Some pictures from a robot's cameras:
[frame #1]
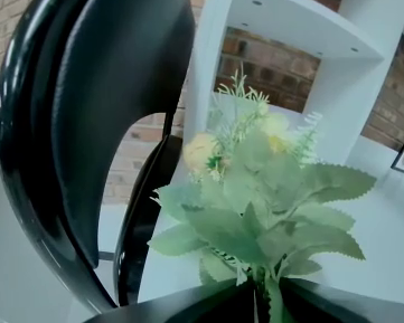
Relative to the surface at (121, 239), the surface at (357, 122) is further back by 51mm.
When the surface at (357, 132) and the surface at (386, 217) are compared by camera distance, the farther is the surface at (357, 132).
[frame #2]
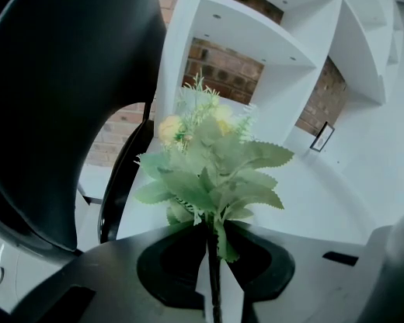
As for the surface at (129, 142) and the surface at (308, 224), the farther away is the surface at (129, 142).
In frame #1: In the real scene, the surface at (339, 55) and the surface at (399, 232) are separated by 371mm, point to point.
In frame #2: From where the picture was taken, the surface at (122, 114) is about 440mm away.
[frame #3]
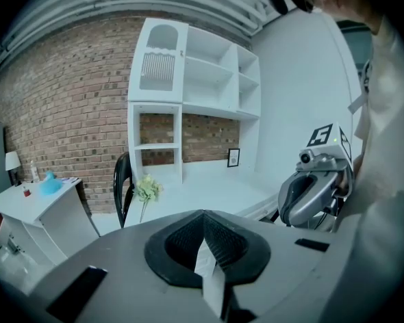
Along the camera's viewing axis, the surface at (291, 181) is 152mm out.
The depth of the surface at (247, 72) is 761mm.
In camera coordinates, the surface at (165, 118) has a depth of 792mm.
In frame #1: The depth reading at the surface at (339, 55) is 263mm.
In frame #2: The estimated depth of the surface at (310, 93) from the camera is 173mm.
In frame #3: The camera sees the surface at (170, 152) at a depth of 878mm.
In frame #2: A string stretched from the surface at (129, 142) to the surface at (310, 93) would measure 404mm.
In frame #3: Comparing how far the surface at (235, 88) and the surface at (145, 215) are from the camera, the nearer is the surface at (145, 215).
